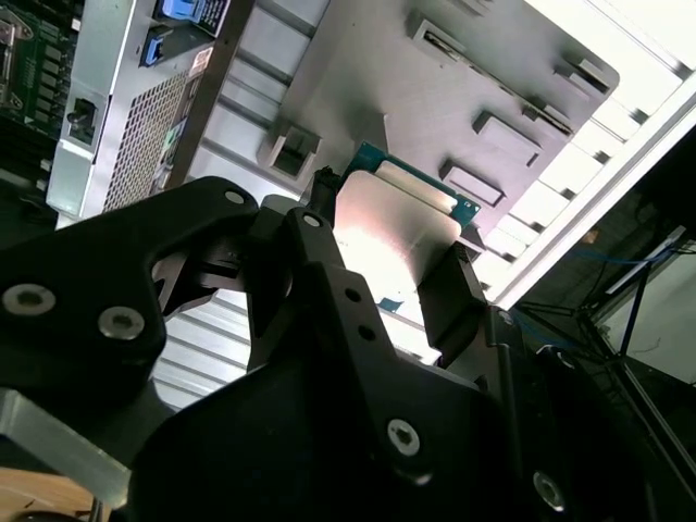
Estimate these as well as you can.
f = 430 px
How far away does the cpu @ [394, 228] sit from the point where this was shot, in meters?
In camera coordinates, the cpu @ [394, 228] has a depth of 0.152 m.

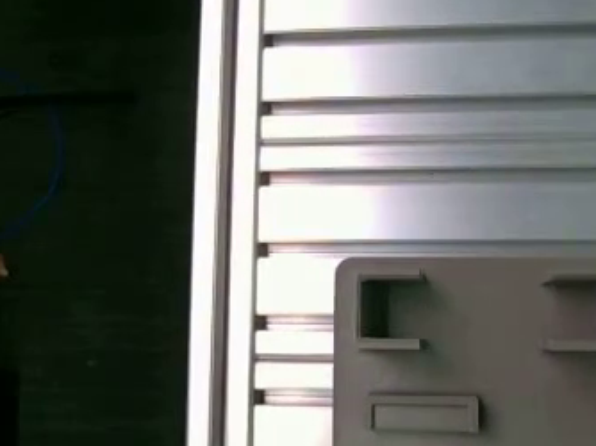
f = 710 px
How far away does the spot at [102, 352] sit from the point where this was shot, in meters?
In camera coordinates, the spot at [102, 352] has a depth of 1.396 m.

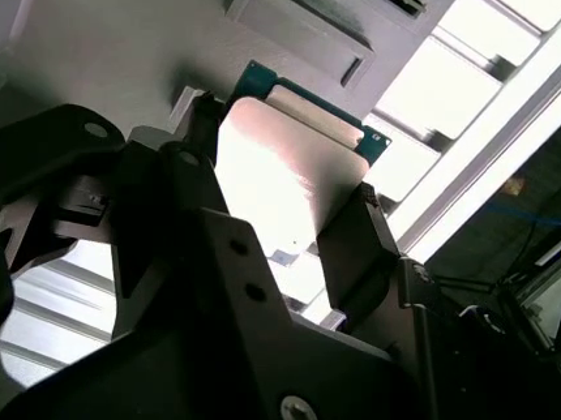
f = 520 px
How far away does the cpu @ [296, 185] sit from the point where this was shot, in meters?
In camera coordinates, the cpu @ [296, 185] has a depth of 0.146 m.

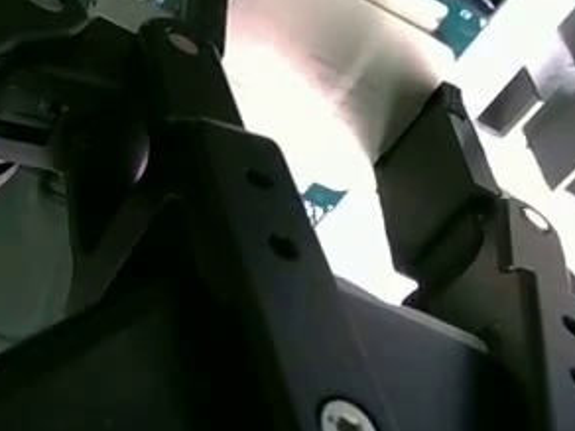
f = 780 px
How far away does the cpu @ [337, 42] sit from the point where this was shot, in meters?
In camera coordinates, the cpu @ [337, 42] has a depth of 0.150 m.

